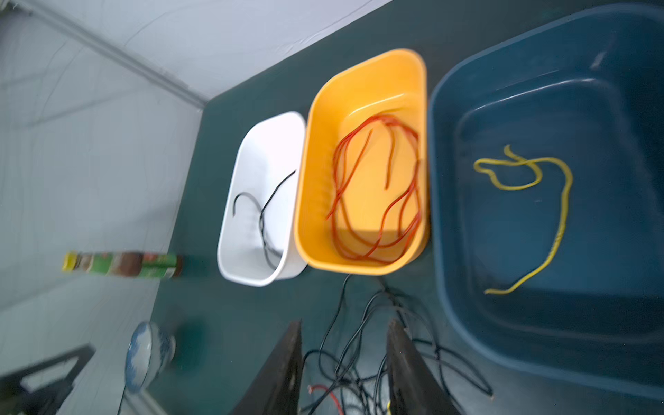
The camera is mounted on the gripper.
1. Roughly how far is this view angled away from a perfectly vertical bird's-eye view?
39°
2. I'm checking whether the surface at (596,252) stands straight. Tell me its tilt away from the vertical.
87°
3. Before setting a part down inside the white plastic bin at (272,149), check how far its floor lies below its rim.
6.3 cm
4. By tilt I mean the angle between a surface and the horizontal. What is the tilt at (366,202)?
2°
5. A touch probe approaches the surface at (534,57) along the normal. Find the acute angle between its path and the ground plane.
9°
